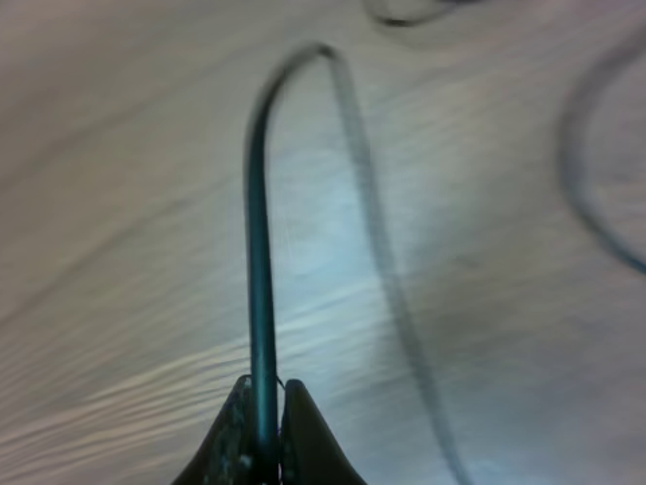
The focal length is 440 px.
the surface at <22, 158> distance to camera (mm) ... 370
the surface at <551, 218> z-depth (mm) ... 309
distance camera to the surface at <409, 22> (mm) ... 325
camera-to-surface at <241, 178> distance (mm) ... 340
range the surface at <427, 380> to the surface at <497, 348> (mm) ... 53
the surface at <497, 348> depth (mm) ... 312
